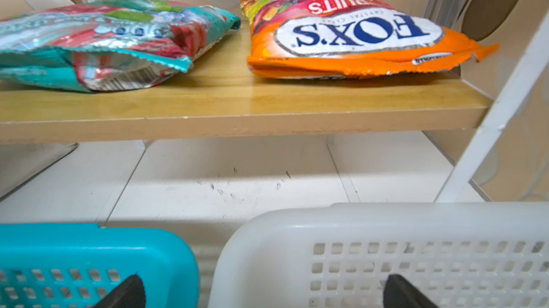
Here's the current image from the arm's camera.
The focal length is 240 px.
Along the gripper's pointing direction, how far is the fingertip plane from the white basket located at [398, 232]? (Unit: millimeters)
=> approximately 41 mm
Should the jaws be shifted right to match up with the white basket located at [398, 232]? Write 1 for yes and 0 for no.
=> 1
